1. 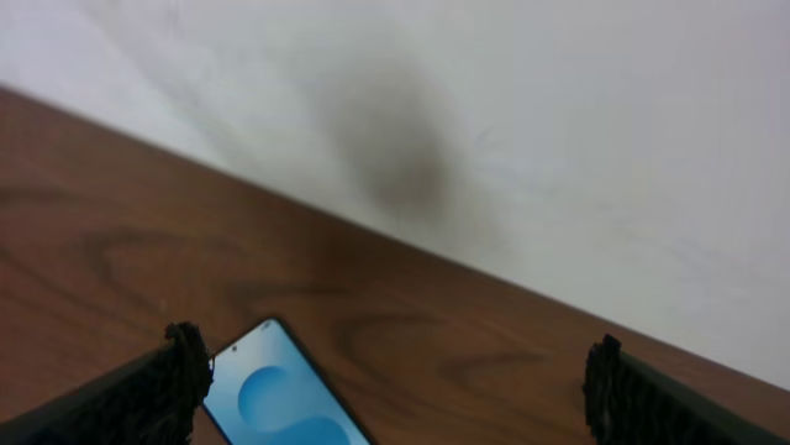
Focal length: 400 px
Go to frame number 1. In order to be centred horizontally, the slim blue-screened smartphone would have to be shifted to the right.
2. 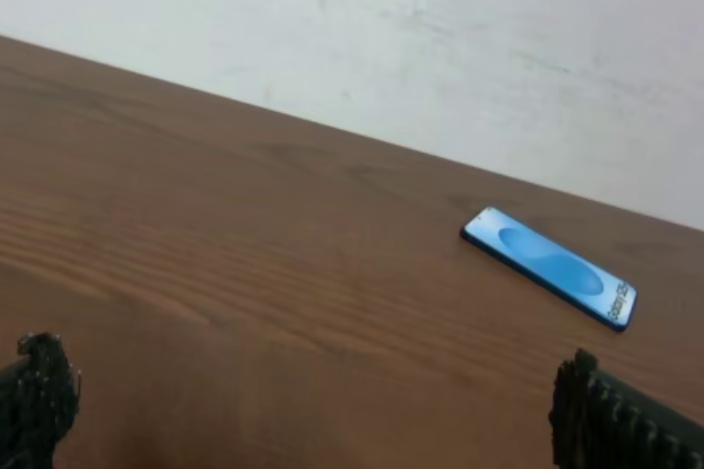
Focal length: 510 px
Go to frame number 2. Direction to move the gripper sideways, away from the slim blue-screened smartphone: left.
